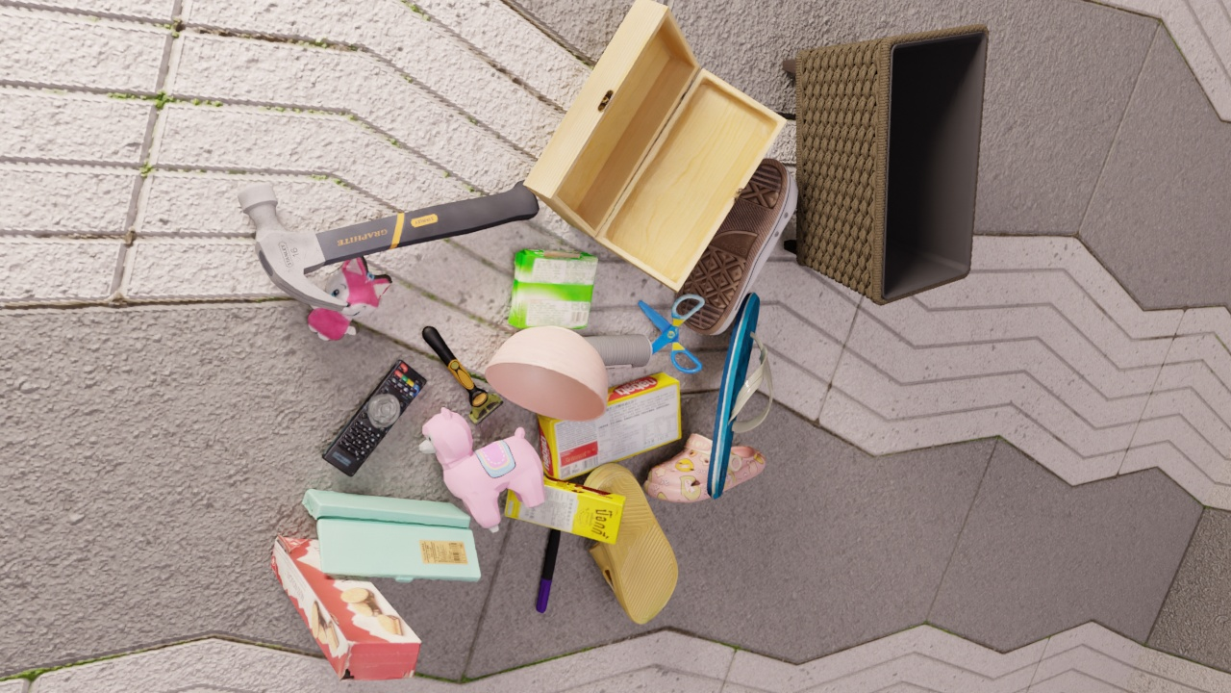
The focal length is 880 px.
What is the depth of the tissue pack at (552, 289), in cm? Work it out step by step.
Edges: (511, 289), (593, 289)
Physical size ≈ 10.0 cm
Apparent size = 593 - 511 = 82 px
Depth = focal length × physical size / apparent size = 880 × 10.0 / 82 = 107.3 cm
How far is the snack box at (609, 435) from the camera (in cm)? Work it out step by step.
Edges: (540, 452), (680, 401)
Physical size ≈ 20.0 cm
Apparent size = √((680 - 540)² + (452 - 401)²) = 149 px
Depth = focal length × physical size / apparent size = 880 × 20.0 / 149 = 118.1 cm
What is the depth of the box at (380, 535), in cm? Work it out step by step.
Edges: (316, 531), (475, 546)
Physical size ≈ 18.2 cm
Apparent size = √((475 - 316)² + (546 - 531)²) = 160 px
Depth = focal length × physical size / apparent size = 880 × 18.2 / 160 = 100.1 cm
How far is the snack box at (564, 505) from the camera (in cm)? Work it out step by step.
Edges: (507, 492), (621, 521)
Physical size ≈ 15.0 cm
Apparent size = √((621 - 507)² + (521 - 492)²) = 118 px
Depth = focal length × physical size / apparent size = 880 × 15.0 / 118 = 111.9 cm
